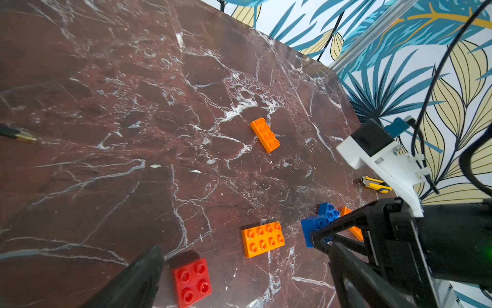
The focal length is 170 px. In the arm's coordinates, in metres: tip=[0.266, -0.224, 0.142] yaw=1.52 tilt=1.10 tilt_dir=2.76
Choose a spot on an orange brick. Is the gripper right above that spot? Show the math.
Orange brick: pixel (264, 239)
Going straight down, the gripper lands at: (181, 257)
Error right in the image ~ 0.106 m
Error up in the image ~ 0.022 m
Image right, in the arm's axes = (cos(yaw), sin(yaw)) = (cos(1.52), sin(1.52)) = (0.051, 0.999)
Image up, in the arm's axes = (-sin(yaw), cos(yaw)) = (-0.999, 0.051)
Move = error right * image right + error up * image up = 0.106 * (0.051, 0.999) + 0.022 * (-0.999, 0.051) = (-0.017, 0.107) m
Goal = tip + move = (0.266, -0.224) + (-0.017, 0.107) = (0.249, -0.117) m
Distance to move = sqrt((-0.017)**2 + 0.107**2) = 0.108 m
Lined up (within 0.02 m)? 0.108 >= 0.02, so no
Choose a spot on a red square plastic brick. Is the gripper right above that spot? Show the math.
Red square plastic brick: pixel (190, 276)
Going straight down, the gripper lands at: (181, 257)
Error right in the image ~ 0.006 m
Error up in the image ~ -0.016 m
Image right, in the arm's axes = (cos(yaw), sin(yaw)) = (cos(1.52), sin(1.52)) = (0.051, 0.999)
Image up, in the arm's axes = (-sin(yaw), cos(yaw)) = (-0.999, 0.051)
Move = error right * image right + error up * image up = 0.006 * (0.051, 0.999) + (-0.016) * (-0.999, 0.051) = (0.016, 0.005) m
Goal = tip + move = (0.266, -0.224) + (0.016, 0.005) = (0.282, -0.219) m
Distance to move = sqrt(0.016**2 + 0.005**2) = 0.017 m
Lined up (within 0.02 m)? 0.017 < 0.02, so yes
